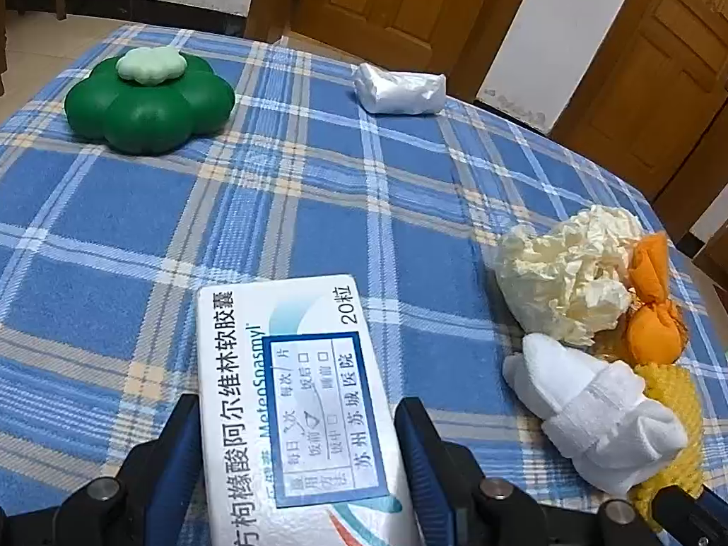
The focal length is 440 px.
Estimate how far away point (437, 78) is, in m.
0.29
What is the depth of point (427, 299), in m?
0.19
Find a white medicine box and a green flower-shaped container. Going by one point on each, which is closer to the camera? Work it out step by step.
White medicine box: pixel (297, 391), depth ≈ 11.1 cm
Green flower-shaped container: pixel (148, 105), depth ≈ 19.2 cm
Depths: 11.1 < 19.2
Answer: white medicine box
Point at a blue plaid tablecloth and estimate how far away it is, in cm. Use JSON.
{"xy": [63, 321], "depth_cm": 14.2}
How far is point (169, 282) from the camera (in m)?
0.16
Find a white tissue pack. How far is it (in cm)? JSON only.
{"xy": [399, 89], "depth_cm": 28.1}
